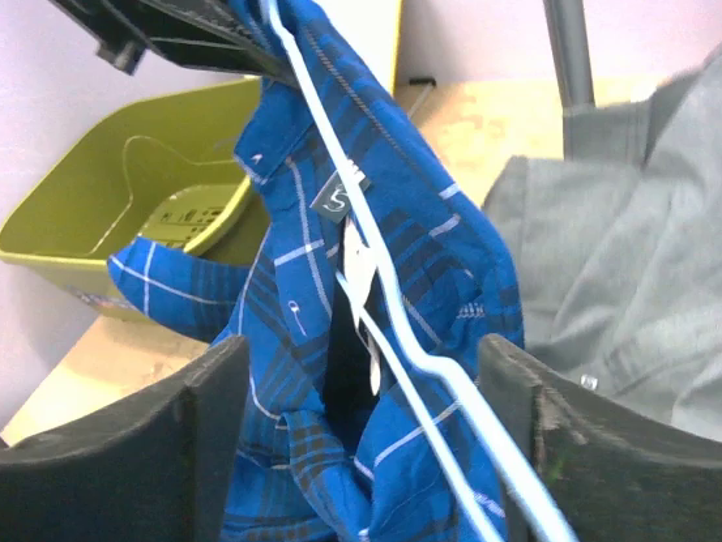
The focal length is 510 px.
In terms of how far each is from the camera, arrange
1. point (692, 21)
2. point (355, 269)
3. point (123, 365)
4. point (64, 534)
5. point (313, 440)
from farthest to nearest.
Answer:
point (123, 365), point (692, 21), point (313, 440), point (355, 269), point (64, 534)

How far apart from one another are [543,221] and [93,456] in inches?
16.03

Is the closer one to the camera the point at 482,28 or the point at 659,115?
the point at 659,115

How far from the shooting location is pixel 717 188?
12.39 inches

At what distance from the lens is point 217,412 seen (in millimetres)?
117

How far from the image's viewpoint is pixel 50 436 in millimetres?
78

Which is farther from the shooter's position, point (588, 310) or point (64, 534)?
point (588, 310)

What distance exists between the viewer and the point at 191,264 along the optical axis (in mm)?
423

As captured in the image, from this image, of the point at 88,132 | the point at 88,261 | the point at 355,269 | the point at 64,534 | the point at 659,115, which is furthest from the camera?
the point at 88,132

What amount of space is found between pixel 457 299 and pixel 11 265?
0.660 meters

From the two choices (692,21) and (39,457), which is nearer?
(39,457)

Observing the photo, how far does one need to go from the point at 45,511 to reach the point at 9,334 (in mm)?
761

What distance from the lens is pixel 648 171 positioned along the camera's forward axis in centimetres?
36.6

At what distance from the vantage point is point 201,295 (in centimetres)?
44.0

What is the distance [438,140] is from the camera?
67.1 cm

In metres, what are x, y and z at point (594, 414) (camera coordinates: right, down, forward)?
(0.040, 0.024, 0.086)

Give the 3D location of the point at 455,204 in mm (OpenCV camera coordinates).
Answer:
(37, -26, 201)

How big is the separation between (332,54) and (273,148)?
0.231 ft

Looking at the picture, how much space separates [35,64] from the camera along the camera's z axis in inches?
25.76

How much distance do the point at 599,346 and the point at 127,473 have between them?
350mm

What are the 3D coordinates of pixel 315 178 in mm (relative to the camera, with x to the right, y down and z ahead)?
(-23, -47, 264)

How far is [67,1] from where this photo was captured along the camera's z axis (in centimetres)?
21.1

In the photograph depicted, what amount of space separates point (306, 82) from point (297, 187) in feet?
0.219
